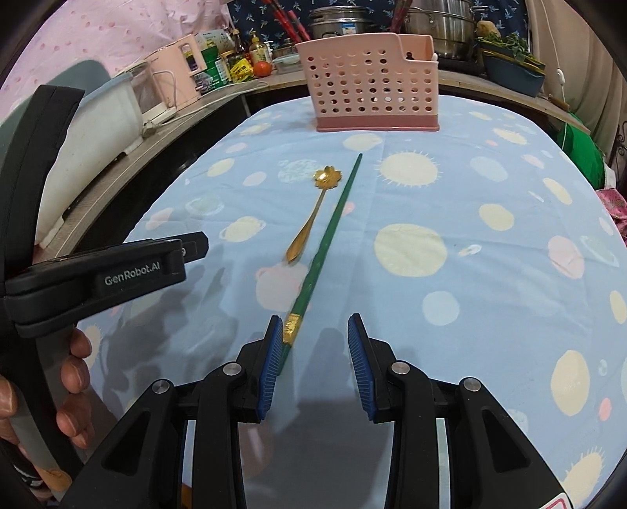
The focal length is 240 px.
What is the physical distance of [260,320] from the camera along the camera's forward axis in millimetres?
157

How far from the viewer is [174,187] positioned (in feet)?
1.067

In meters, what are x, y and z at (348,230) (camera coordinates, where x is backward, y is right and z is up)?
(-0.189, 0.027, 0.026)

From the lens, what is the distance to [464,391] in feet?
0.200

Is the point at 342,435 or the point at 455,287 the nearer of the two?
the point at 342,435

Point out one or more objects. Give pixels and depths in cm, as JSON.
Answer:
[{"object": "long green chopstick", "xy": [333, 227], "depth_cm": 19.3}, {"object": "pink perforated utensil holder", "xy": [372, 90], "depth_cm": 26.0}, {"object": "gold spoon", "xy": [314, 212], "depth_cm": 21.2}]

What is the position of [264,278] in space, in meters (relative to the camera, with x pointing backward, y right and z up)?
(-0.177, -0.037, -0.012)

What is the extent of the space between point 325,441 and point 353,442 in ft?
0.049

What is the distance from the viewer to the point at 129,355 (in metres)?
0.156

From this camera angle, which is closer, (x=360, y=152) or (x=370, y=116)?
(x=360, y=152)

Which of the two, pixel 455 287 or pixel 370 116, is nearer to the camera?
pixel 455 287

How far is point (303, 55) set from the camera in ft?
0.776

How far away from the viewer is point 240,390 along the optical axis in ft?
0.231

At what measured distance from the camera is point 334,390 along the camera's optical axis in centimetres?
12.0

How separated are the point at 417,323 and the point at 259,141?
1.171 feet

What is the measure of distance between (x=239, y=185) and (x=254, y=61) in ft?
3.166

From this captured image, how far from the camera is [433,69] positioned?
0.209 m

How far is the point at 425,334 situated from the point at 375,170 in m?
0.174
